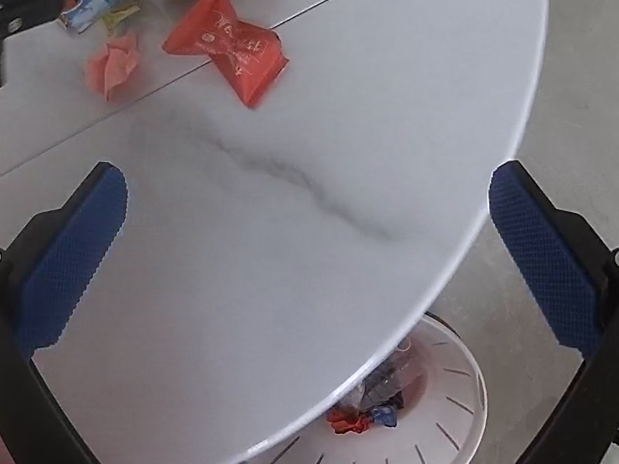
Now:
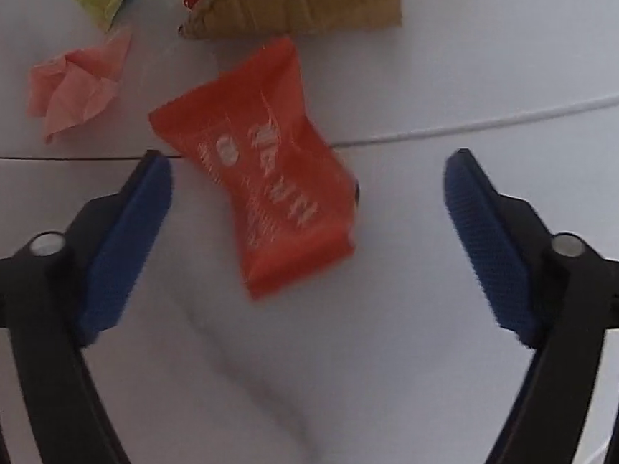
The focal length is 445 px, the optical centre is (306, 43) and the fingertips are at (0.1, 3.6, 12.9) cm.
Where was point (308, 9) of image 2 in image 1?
out of view
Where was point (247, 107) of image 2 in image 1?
[209, 17]
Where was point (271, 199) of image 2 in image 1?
[238, 47]
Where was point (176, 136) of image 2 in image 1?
[180, 47]
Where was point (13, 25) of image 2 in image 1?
[55, 65]
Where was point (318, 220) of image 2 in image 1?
[263, 48]
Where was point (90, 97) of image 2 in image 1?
[126, 61]
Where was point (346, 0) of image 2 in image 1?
out of view
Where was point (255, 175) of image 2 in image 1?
[226, 38]
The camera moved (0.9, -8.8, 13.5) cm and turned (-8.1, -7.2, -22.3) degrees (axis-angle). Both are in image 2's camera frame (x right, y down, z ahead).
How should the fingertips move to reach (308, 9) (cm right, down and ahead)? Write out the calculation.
Match in image 1: out of view, so can't triangulate
Estimated depth: about 14.6 cm
Right of the camera = (x - centre x) * depth / focal length = (308 - 306) * 14.6 / 445 = 0.1 cm
Down from the camera = (y - centre y) * depth / focal length = (9 - 43) * 14.6 / 445 = -1.1 cm
From the fingertips = (right, down, depth) - fingertips = (0.1, -1.1, 14.6) - (0.1, 3.6, 12.9) = (0.0, -4.7, 1.7) cm
Between the fingers? no
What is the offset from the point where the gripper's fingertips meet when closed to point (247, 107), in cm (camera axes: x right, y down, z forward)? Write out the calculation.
Match in image 1: (209, 17)
Lens distortion: small
Without the rotation = (209, 17) rotated by (8.1, 7.2, 22.3) degrees = (293, -69)
Shift in y = -69 - 107 = -176 px
Pixels from centre = -69 - 43 = -112 px
Depth = (focal length * move down - pixels from centre * move ahead) / shift = (445 * (-8.8) - (-112) * 13.5) / (-176) = (-3916 - (-1512)) / (-176) = -2404 / (-176) = 13.7 cm
Right of the camera = (x - centre x) * depth / focal length = (247 - 306) * 13.7 / 445 = -1.8 cm
Down from the camera = (y - centre y) * depth / focal length = (107 - 43) * 13.7 / 445 = 2.0 cm
From the fingertips = (right, down, depth) - fingertips = (-1.8, 2.0, 13.7) - (0.1, 3.6, 12.9) = (-1.9, -1.6, 0.8) cm
Between the fingers? maybe
